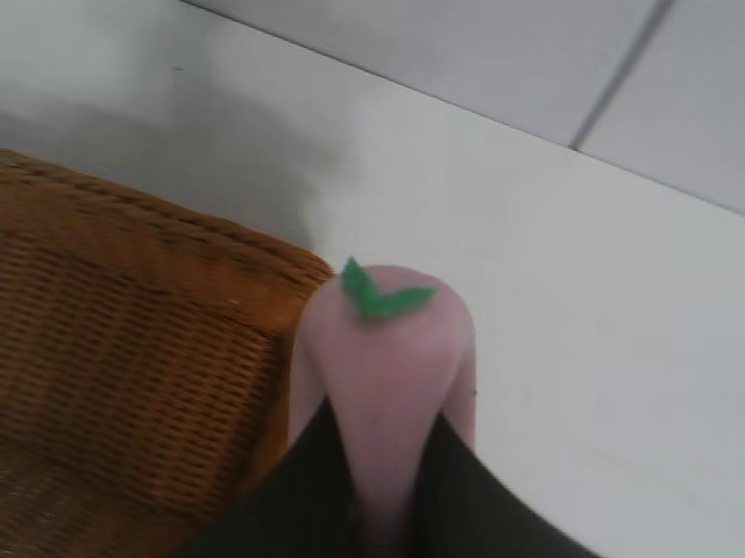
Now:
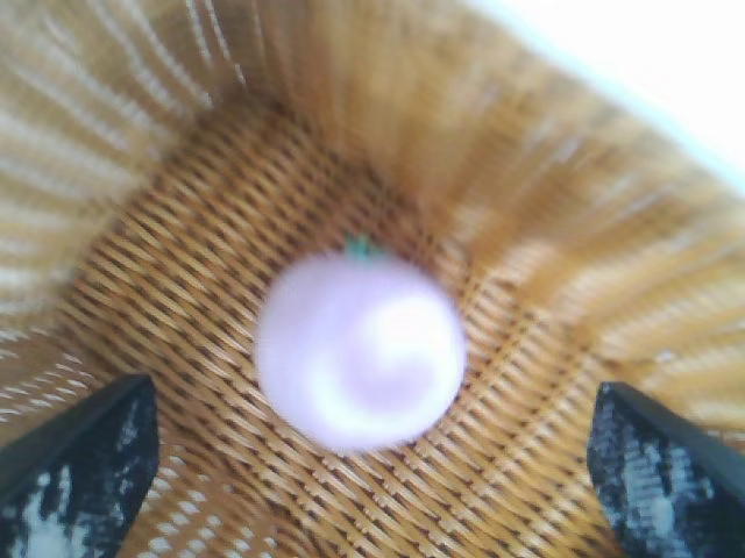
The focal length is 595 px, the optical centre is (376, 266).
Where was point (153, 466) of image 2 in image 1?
on the gripper
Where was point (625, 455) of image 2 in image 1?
on the gripper
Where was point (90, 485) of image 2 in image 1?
on the gripper
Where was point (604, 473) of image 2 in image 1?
on the gripper
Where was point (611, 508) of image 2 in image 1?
on the gripper
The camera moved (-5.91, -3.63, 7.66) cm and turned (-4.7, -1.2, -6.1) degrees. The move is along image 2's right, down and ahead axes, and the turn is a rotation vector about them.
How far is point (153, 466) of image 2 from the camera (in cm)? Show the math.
In image 1: it moves with the camera, so can't triangulate
Estimated depth ≈ 11.9 cm
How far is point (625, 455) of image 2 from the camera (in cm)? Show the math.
In image 1: it moves with the camera, so can't triangulate
Estimated depth ≈ 10.8 cm
